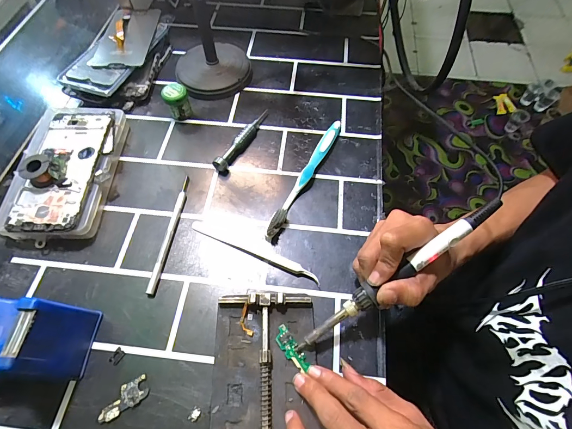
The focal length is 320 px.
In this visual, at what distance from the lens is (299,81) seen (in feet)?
1.52

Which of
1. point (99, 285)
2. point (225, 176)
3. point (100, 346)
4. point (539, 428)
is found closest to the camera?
point (539, 428)

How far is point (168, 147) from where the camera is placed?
40.3 centimetres

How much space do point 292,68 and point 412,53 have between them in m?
1.62

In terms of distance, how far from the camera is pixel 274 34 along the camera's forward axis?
51.6 cm

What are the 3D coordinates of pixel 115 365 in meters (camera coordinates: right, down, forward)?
(-0.151, 0.134, 0.280)

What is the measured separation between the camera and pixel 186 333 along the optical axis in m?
0.29

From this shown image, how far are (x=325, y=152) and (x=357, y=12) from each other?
0.32m

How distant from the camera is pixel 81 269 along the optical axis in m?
0.33

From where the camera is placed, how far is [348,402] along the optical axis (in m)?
0.24

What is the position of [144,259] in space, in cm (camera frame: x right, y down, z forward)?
(-14.7, 4.7, 33.0)

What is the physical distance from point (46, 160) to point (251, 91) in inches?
10.40

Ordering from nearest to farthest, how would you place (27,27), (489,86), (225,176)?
(225,176)
(27,27)
(489,86)

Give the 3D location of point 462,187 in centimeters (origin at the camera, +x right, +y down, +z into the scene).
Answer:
(73.4, -11.2, 131.6)

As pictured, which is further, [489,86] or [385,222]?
[489,86]

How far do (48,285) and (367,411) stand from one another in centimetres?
31.7

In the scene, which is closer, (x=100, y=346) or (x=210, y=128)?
(x=100, y=346)

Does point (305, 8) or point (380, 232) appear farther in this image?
point (305, 8)

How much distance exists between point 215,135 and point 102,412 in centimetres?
31.6

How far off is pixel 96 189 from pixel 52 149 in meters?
0.08

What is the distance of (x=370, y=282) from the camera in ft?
0.87

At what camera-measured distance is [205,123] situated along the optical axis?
1.389 feet

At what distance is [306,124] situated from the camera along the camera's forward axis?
0.42 meters
